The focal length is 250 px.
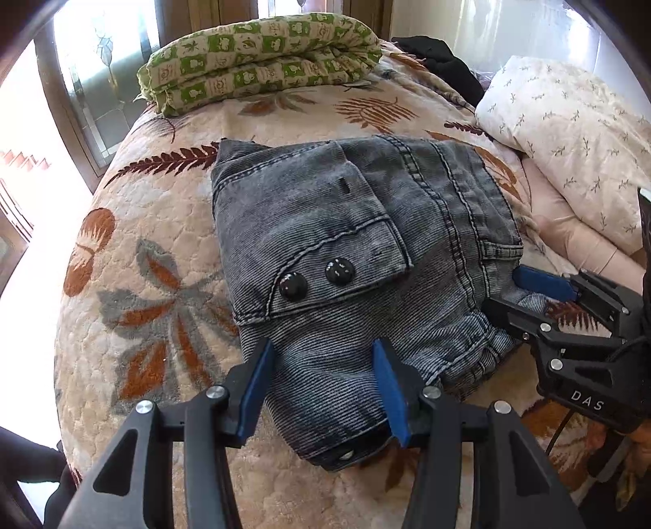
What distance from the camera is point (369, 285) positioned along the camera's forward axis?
118 mm

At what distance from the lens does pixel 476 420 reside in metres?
0.061

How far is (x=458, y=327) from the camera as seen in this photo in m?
0.116

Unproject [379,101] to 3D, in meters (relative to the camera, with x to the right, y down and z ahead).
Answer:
(0.104, -0.318, 0.354)

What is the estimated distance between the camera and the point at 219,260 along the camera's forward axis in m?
0.172

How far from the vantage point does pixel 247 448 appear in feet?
0.363

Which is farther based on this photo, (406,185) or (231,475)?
(406,185)

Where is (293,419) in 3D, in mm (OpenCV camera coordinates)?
(-13, 63, 99)

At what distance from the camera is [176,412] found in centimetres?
6.6

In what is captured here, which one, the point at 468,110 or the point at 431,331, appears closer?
the point at 431,331

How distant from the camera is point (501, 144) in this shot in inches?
12.21

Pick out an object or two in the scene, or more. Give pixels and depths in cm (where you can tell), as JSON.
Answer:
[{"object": "white sprig-patterned pillow", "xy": [570, 134]}, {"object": "folded grey washed-denim pants", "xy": [350, 260], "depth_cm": 12.1}]

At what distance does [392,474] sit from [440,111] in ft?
1.728

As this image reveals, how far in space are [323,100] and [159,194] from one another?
11.75 inches

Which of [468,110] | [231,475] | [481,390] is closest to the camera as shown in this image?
[231,475]

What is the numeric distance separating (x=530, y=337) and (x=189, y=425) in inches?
6.38

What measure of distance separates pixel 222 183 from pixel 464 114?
1.558ft

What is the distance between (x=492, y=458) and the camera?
0.043 metres
